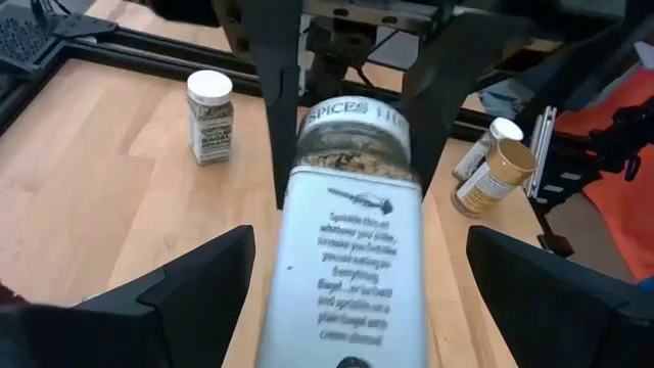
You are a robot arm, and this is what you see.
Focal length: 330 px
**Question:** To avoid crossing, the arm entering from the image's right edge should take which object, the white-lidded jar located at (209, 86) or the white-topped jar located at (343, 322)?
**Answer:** the white-topped jar

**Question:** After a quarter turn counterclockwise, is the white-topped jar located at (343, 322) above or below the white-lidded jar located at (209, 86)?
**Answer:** above

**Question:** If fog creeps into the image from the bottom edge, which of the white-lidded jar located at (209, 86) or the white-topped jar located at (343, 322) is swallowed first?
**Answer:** the white-topped jar

